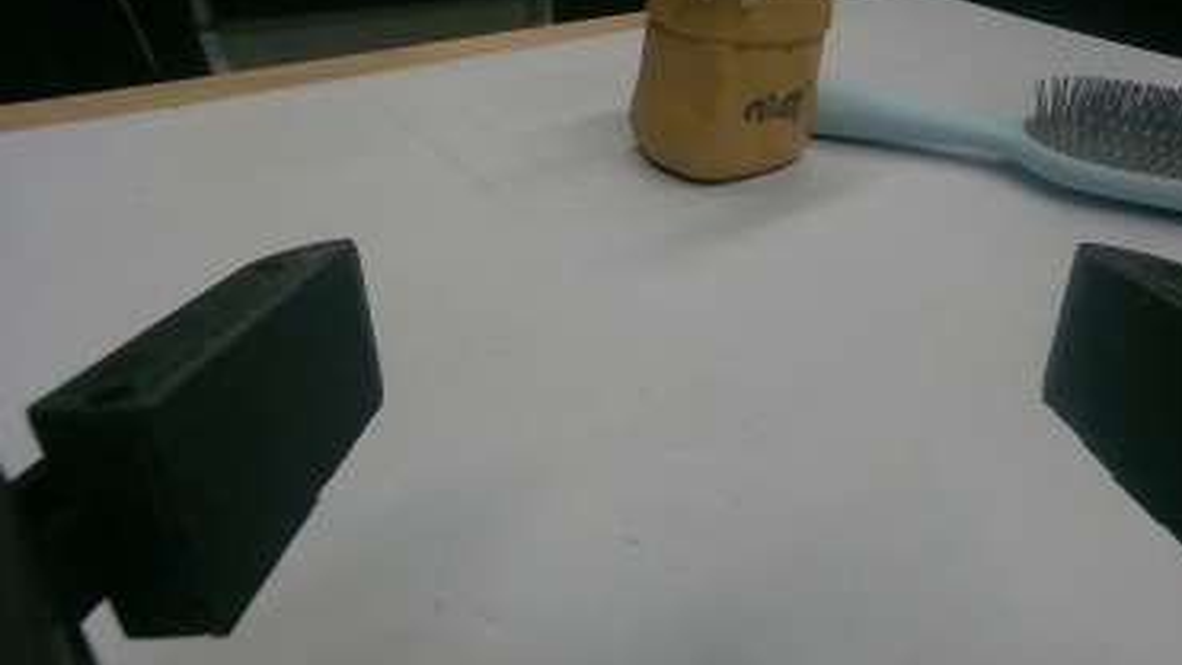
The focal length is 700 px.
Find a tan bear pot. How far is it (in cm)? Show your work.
Pixel: (726, 94)
Opposite edges: (712, 180), (740, 0)
Span in pixels = √((740 − 712)² + (180 − 0)²) = 182 px
True span ≈ 7.1 cm
Depth = focal length × true span ÷ span in pixels = 700 × 7.1 ÷ 182 = 27.3 cm
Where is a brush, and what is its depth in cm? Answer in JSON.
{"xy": [1174, 148], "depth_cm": 30.9}
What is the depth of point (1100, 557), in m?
0.16
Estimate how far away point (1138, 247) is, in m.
0.28
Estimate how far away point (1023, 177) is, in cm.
33.3
